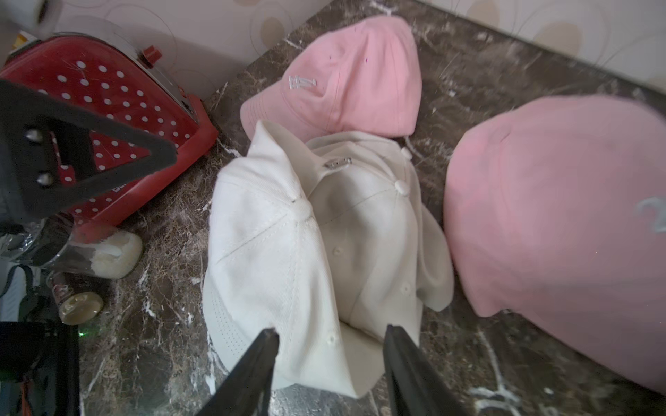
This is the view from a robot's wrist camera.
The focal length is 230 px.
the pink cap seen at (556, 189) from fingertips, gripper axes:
148 mm to the right, 28 mm up and 82 mm forward
